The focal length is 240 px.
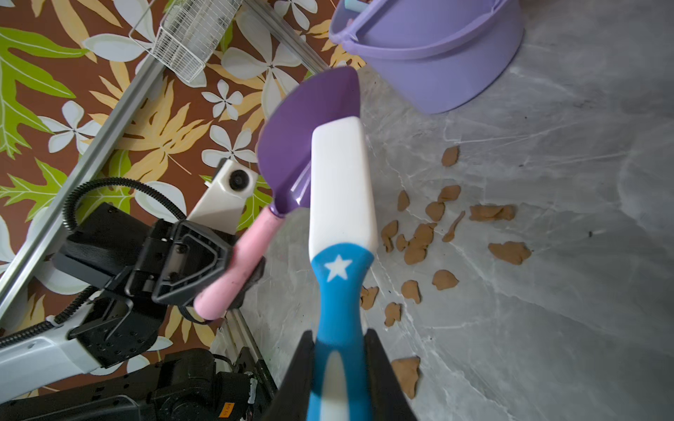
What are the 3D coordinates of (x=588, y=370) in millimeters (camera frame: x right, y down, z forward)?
(166, 98, 155)

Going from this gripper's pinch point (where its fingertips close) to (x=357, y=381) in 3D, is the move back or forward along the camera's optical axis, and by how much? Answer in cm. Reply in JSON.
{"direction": "back", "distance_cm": 2.2}

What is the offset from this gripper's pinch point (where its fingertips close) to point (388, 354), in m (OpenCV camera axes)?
(0.059, 0.099, 0.168)

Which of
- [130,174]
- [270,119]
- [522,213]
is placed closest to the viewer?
[270,119]

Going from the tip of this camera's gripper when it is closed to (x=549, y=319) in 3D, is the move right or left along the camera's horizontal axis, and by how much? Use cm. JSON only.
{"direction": "right", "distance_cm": 16.1}

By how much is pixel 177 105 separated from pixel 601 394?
782 millimetres

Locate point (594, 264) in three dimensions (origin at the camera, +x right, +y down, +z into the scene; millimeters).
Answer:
(189, 37, 173)

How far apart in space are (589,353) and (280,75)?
2.655 feet

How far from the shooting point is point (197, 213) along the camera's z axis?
0.792 feet

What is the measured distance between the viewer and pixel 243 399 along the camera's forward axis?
389 mm

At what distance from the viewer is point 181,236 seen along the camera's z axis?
0.695 ft

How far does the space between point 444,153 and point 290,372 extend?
0.31 meters

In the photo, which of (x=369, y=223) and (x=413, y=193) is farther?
(x=413, y=193)

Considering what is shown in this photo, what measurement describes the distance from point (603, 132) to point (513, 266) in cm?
12.9

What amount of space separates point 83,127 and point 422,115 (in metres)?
0.67

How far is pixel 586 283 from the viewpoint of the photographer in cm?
17.1

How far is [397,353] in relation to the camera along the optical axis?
25.7 centimetres

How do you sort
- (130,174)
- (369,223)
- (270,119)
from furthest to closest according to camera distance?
1. (130,174)
2. (270,119)
3. (369,223)

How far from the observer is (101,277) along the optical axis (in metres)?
0.23

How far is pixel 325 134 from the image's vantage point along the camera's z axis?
148 millimetres

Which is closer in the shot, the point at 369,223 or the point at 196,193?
the point at 369,223

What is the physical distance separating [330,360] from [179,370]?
399 millimetres

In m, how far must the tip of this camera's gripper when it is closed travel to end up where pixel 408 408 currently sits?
0.04

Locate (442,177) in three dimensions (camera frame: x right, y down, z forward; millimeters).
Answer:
(139, -39, 306)

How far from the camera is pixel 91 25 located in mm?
486

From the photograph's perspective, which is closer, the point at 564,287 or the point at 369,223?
the point at 369,223

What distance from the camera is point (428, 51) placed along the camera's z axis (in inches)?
9.77
